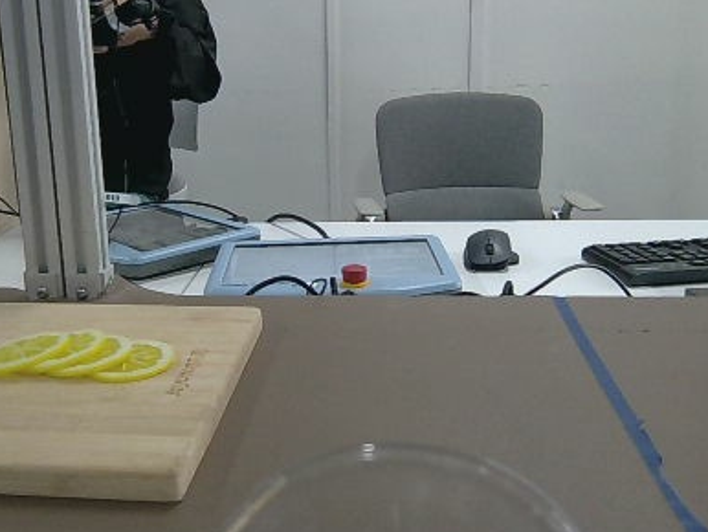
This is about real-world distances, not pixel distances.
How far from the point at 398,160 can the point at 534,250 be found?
1018mm

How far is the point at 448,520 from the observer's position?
410 millimetres

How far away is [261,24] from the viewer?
2.484 metres

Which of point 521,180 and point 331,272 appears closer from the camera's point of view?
point 331,272

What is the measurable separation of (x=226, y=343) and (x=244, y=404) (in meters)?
0.060

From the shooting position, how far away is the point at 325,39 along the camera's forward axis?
2.493 meters

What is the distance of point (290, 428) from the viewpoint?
48.6 cm

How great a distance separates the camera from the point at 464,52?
2510mm

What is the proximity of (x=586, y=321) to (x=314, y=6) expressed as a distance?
200.9 cm

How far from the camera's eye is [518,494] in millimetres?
422

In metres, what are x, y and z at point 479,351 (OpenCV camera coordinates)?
(0.087, 0.059, 0.596)

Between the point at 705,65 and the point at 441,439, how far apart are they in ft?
7.796

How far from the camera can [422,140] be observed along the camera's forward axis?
7.199 feet

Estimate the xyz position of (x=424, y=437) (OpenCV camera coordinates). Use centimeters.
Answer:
(3.9, 9.5, 47.6)

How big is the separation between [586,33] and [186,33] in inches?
52.44

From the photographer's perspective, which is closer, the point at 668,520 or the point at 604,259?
the point at 668,520

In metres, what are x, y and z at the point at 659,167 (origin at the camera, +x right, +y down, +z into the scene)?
(0.926, -0.300, 2.612)

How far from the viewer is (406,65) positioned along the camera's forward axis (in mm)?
2518

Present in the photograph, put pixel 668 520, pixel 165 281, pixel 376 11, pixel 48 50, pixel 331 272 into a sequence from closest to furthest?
pixel 668 520, pixel 48 50, pixel 331 272, pixel 165 281, pixel 376 11

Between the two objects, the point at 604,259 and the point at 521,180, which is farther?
the point at 521,180

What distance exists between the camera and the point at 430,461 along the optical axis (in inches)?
17.80

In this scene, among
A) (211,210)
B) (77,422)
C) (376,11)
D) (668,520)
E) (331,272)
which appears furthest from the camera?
(376,11)

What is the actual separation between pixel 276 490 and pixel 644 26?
94.41 inches
